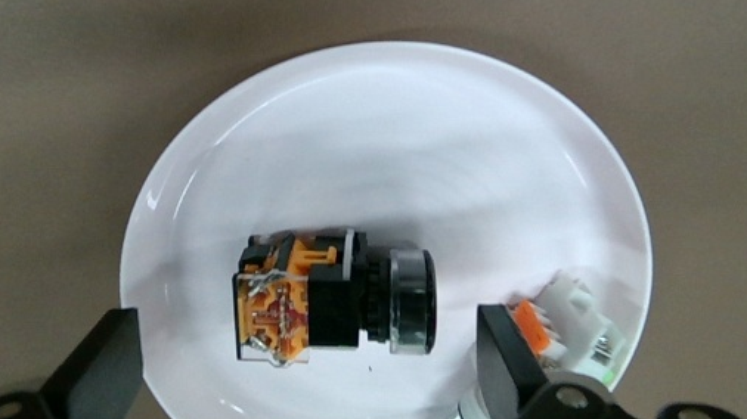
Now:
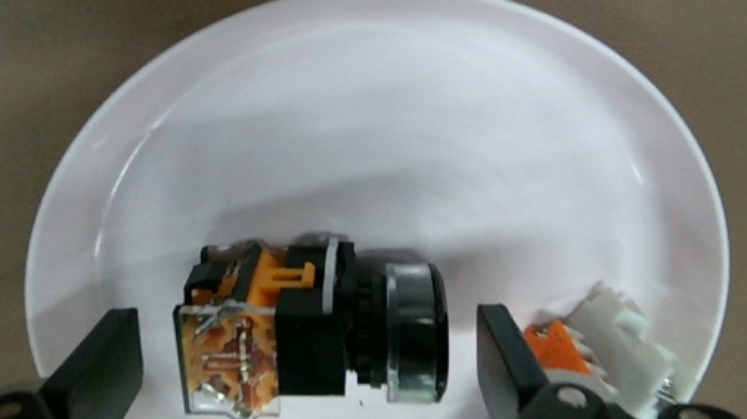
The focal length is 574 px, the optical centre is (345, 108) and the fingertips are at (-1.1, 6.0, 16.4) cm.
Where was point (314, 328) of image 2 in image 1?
[336, 292]
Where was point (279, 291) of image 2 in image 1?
[310, 266]
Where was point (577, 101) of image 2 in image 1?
[537, 129]
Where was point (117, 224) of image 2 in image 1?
[186, 217]
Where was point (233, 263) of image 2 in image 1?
[274, 247]
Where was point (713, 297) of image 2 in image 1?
[642, 282]
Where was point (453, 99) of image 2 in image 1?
[444, 125]
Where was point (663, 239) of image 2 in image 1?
[606, 237]
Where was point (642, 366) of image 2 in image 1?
[585, 328]
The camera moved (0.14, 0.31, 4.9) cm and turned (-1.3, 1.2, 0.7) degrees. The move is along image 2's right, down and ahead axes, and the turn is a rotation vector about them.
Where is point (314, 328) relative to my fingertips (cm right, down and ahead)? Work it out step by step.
Same point in image 1: (336, 292)
Lens distortion: small
Corrected for the turn = (336, 292) rotated by (1.3, -1.2, -0.7) degrees = (326, 278)
Shift in y = 278 − 328 = -50 px
Pixels from centre = 278 − 108 = 170 px
Depth = (focal length × move down − pixels from centre × move ahead) / shift = (574 × 0.31 − 170 × 4.9) / (-50) = (177.94 − 833) / (-50) = -655.06 / (-50) = 13.1 cm
Right of the camera = (x − centre x) × depth / focal length = (314 − 345) × 13.1 / 574 = -0.7 cm
Down from the camera = (y − centre y) × depth / focal length = (328 − 108) × 13.1 / 574 = 5.0 cm
From the fingertips = (right, down, depth) − fingertips = (-0.7, 5.0, 13.1) − (-1.1, 6.0, 16.4) = (0.4, -1.0, -3.3) cm
Between the fingers? maybe
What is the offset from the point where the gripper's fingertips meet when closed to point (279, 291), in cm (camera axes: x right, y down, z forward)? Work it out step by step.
Same point in image 1: (310, 266)
Lens distortion: small
Corrected for the turn = (310, 266) rotated by (1.3, -1.2, -0.7) degrees = (300, 253)
Shift in y = 253 − 291 = -38 px
Pixels from centre = 253 − 108 = 145 px
Depth = (focal length × move down − pixels from centre × move ahead) / shift = (574 × 0.31 − 145 × 4.9) / (-38) = (177.94 − 710.5) / (-38) = -532.56 / (-38) = 14.0 cm
Right of the camera = (x − centre x) × depth / focal length = (279 − 345) × 14.0 / 574 = -1.6 cm
Down from the camera = (y − centre y) × depth / focal length = (291 − 108) × 14.0 / 574 = 4.5 cm
From the fingertips = (right, down, depth) − fingertips = (-1.6, 4.5, 14.0) − (-1.1, 6.0, 16.4) = (-0.5, -1.5, -2.4) cm
Between the fingers? maybe
